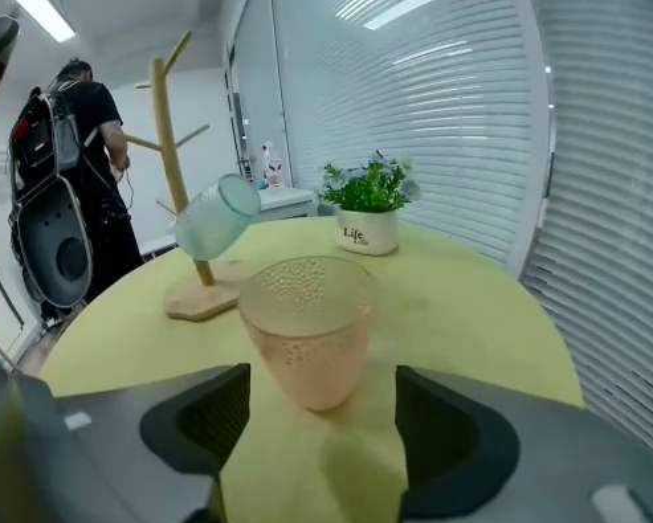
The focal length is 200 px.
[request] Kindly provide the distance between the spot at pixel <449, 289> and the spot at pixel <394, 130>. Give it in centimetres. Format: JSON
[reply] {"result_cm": 45.9}
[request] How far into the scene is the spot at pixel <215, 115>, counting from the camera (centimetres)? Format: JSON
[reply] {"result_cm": 226.8}
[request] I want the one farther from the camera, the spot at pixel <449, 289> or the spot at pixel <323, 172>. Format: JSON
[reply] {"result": "spot at pixel <323, 172>"}
